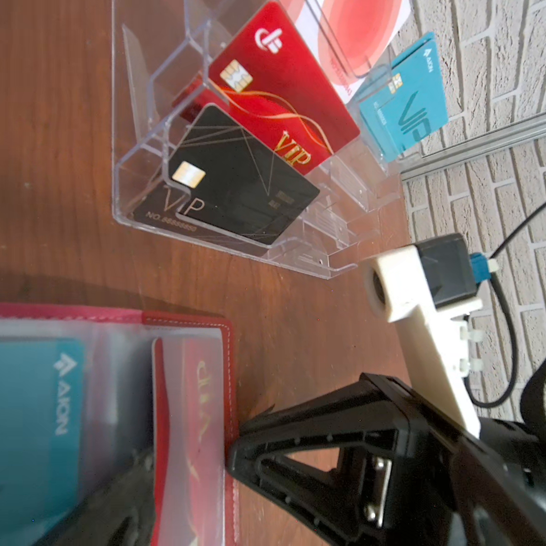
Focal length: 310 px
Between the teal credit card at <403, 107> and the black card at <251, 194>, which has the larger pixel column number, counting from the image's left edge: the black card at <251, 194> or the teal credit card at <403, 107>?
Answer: The teal credit card
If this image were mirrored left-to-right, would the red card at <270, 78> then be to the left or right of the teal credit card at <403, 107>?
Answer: Right
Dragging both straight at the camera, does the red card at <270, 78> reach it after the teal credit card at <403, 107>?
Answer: No
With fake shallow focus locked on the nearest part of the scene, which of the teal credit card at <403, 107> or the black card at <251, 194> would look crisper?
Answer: The black card
